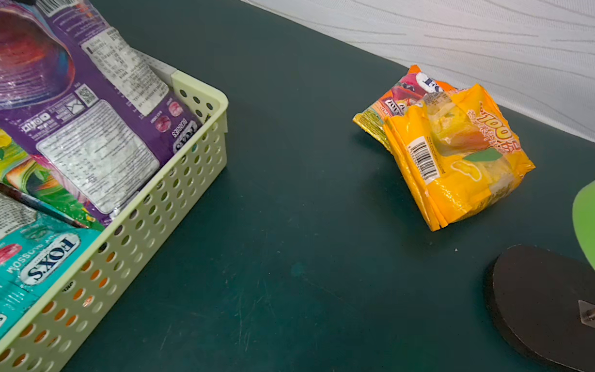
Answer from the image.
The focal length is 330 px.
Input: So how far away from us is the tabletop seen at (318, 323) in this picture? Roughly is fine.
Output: 30 centimeters
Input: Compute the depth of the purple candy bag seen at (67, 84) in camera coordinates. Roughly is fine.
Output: 27 centimeters
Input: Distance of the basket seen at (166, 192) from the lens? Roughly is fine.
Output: 30 centimeters
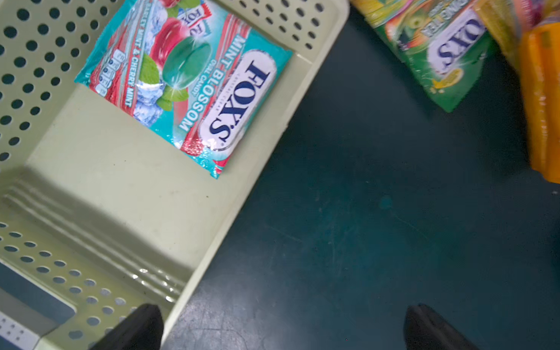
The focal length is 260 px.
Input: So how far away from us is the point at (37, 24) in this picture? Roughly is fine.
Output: 19 centimeters
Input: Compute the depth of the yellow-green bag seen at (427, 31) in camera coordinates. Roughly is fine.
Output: 26 centimeters
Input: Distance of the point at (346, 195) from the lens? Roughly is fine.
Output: 26 centimeters
